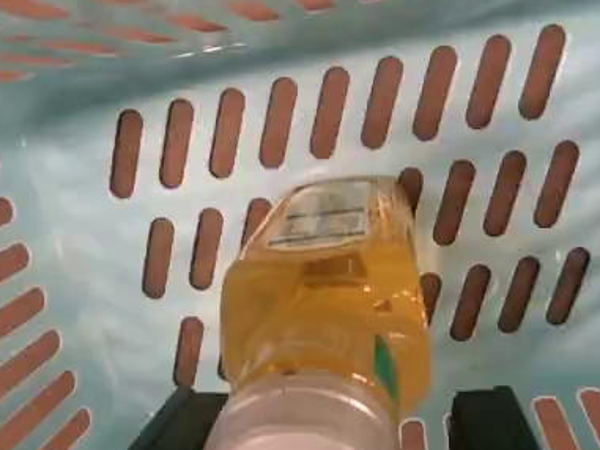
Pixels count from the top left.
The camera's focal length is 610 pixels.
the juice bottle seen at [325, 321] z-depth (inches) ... 6
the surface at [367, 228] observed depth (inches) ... 7
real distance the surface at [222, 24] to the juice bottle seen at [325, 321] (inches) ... 4
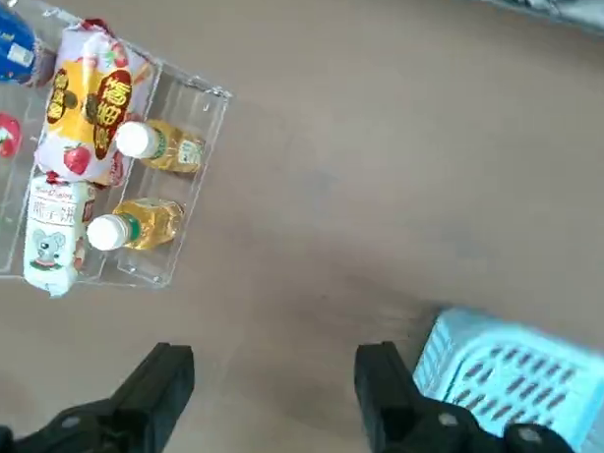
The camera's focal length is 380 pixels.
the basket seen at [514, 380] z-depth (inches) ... 23
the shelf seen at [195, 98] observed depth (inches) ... 22
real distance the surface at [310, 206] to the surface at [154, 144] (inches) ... 9
